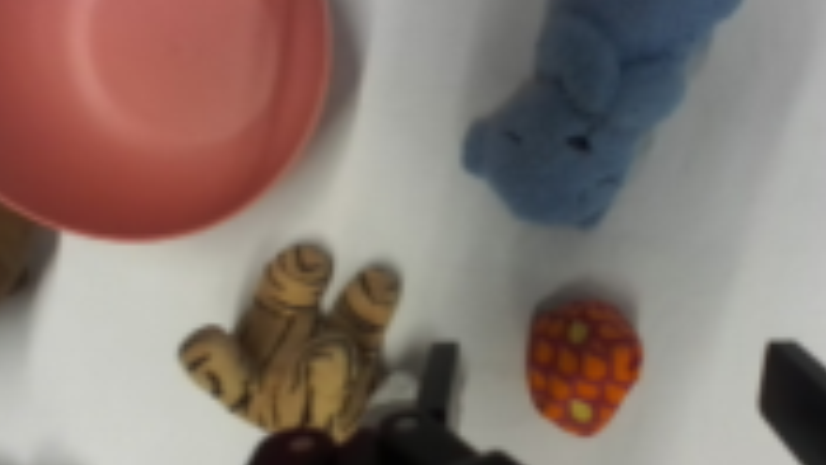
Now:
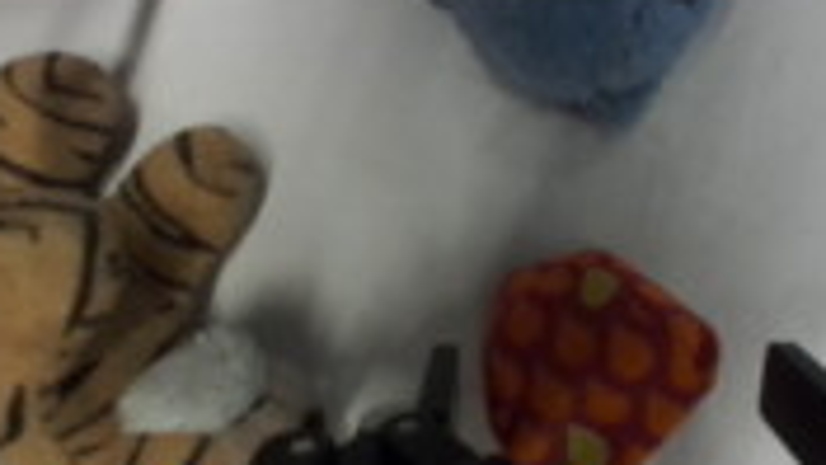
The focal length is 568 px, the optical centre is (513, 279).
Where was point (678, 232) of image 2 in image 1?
[633, 277]
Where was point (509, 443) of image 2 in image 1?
[543, 411]
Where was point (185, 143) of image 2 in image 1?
[365, 282]
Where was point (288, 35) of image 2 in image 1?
[400, 207]
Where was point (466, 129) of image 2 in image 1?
[502, 240]
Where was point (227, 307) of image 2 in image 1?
[391, 351]
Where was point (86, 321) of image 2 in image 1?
[352, 383]
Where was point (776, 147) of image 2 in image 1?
[688, 218]
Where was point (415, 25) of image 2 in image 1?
[466, 189]
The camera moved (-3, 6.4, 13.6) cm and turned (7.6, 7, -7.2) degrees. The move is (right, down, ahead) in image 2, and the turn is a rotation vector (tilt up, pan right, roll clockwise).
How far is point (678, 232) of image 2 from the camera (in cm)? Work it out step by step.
Match in image 1: (633, 277)
Lens distortion: small
Without the rotation = (633, 277) rotated by (-7.6, -7, 7.2) degrees = (557, 363)
Disparity in y = 363 - 232 = 131 px
Pixels from centre = 363 - 279 = 84 px
Depth = (focal length * move down - pixels from centre * move ahead) / disparity = (568 * 6.4 - 84 * 13.6) / 131 = (3635.2 - 1142.4) / 131 = 2492.8 / 131 = 19.0 cm
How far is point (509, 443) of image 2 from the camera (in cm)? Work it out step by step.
Match in image 1: (543, 411)
Lens distortion: small
Without the rotation = (543, 411) rotated by (-7.6, -7, 7.2) degrees = (451, 492)
Disparity in x = 451 - 509 = -58 px
Pixels from centre = 451 - 513 = -62 px
Depth = (focal length * move right - pixels from centre * move ahead) / disparity = (568 * (-3) - (-62) * 13.6) / (-58) = (-1704 - (-843.2)) / (-58) = -860.8 / (-58) = 14.8 cm
